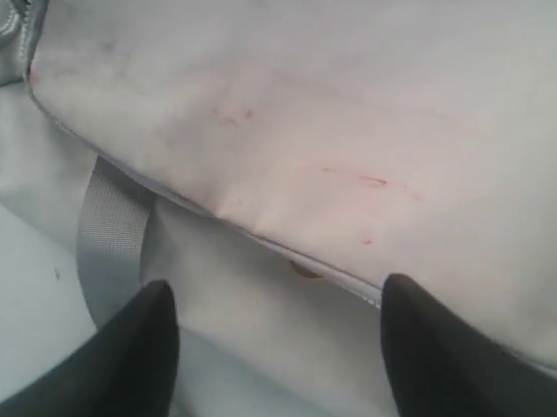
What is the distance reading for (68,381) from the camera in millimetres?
78

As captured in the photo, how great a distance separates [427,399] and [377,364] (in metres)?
0.173

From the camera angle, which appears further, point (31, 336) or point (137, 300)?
point (31, 336)

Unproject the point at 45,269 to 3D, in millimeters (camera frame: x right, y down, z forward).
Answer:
(-146, 38, 314)

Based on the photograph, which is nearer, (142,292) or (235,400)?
(142,292)

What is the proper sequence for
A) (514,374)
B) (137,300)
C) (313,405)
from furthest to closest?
(313,405)
(137,300)
(514,374)

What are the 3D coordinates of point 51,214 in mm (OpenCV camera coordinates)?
(-128, 3, 281)

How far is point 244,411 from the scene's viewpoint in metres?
0.278

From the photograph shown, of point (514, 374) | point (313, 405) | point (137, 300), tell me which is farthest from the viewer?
point (313, 405)

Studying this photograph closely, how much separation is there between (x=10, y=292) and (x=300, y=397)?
19.0cm

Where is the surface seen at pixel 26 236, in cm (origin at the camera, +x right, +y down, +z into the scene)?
(-16.1, 1.8, 32.1)

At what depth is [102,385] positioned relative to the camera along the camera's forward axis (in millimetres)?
76

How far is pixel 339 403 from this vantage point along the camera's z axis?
260mm

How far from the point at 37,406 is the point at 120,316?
2.9 cm

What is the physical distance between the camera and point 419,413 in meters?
0.098

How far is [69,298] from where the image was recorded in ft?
1.008

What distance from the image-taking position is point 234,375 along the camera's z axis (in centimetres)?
28.2

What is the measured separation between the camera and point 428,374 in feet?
0.298

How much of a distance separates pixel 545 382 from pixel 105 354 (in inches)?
2.70

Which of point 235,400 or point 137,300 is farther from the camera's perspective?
point 235,400

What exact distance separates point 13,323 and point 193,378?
0.392 feet

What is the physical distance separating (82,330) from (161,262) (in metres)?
0.073

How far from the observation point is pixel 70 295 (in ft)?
1.009
